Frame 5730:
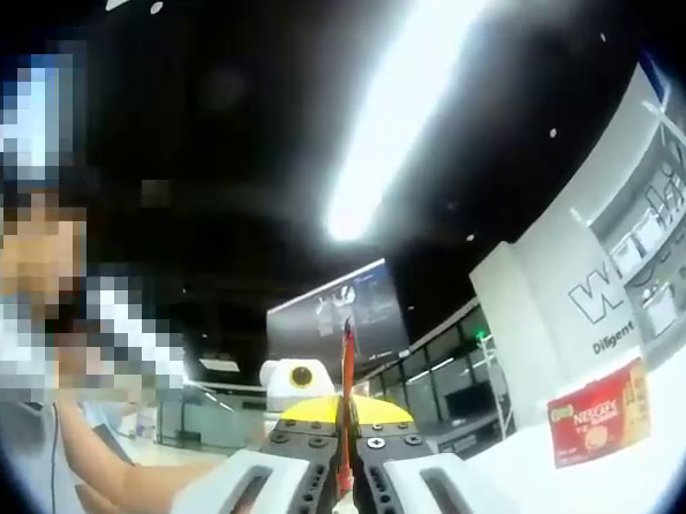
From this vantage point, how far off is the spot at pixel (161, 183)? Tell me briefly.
Estimated at 1.71m.
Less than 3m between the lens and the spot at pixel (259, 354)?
nope
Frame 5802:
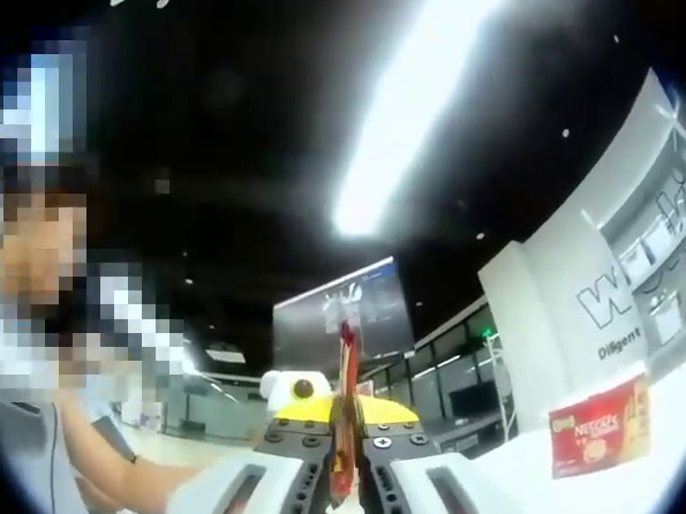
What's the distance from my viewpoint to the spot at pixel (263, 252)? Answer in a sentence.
It's about 2.54m away.
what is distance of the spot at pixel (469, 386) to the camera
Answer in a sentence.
That's 3.09m.
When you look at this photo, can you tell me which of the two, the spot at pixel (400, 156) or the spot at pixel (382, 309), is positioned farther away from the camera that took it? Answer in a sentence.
The spot at pixel (400, 156) is the more distant one.
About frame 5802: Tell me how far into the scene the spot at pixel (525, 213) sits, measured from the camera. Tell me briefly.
Around 2.12m.
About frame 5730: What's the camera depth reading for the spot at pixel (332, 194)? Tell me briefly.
2.07m.
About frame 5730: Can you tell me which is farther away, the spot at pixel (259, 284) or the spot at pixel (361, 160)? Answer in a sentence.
It's the spot at pixel (259, 284).
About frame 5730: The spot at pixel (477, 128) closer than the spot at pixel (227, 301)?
yep
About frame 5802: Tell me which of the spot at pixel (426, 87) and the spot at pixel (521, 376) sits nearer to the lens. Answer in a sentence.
The spot at pixel (426, 87) is the nearer one.
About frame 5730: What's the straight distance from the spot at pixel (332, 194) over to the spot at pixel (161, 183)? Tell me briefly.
Close to 1.61m.
